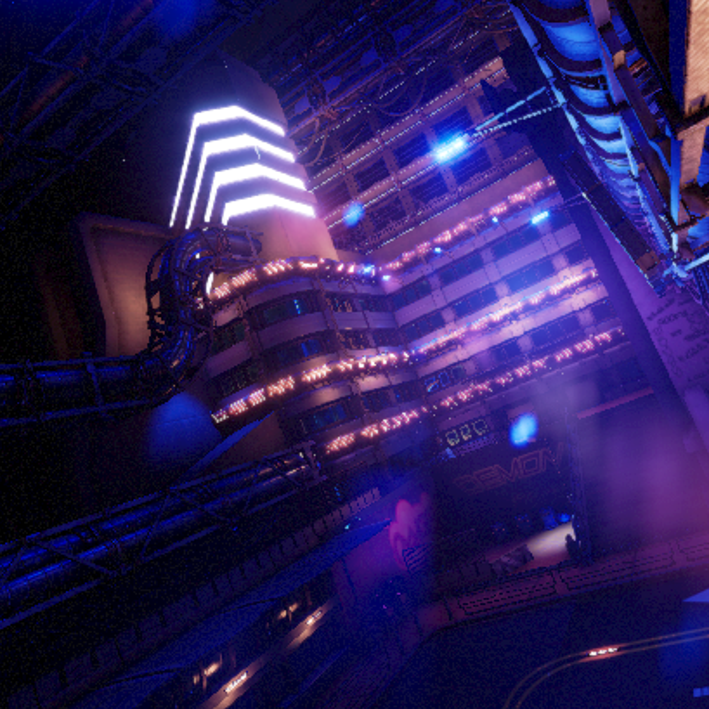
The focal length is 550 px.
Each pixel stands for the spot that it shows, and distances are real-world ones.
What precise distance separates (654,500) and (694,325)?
9.50 meters

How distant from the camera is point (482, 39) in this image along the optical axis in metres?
49.4

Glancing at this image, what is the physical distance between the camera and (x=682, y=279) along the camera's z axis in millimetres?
18164

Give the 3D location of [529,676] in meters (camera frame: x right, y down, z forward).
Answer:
(6.32, 11.28, 20.00)

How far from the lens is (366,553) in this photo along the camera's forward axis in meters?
32.3

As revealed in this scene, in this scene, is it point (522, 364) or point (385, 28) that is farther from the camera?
point (385, 28)

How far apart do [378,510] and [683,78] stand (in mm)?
33638

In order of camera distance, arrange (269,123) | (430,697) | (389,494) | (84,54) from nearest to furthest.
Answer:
(84,54)
(430,697)
(389,494)
(269,123)

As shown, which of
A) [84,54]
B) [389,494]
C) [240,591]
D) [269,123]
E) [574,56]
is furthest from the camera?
[269,123]

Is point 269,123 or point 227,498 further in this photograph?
point 269,123

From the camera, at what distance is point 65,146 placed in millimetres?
21780

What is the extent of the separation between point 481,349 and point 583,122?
33576 millimetres

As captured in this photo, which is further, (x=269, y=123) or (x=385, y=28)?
(x=385, y=28)

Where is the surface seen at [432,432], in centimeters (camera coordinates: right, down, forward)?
(656, 609, 4487)

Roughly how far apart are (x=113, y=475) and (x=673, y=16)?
3459 cm

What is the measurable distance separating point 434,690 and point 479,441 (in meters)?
23.6

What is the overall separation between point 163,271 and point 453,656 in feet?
79.1

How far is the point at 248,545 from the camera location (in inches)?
1043

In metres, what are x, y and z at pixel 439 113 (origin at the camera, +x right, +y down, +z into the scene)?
(8.43, -23.59, 51.53)

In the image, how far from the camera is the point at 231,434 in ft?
130

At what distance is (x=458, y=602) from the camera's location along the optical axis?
27.8m

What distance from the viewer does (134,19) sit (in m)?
17.8

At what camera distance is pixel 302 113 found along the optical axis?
53421 mm
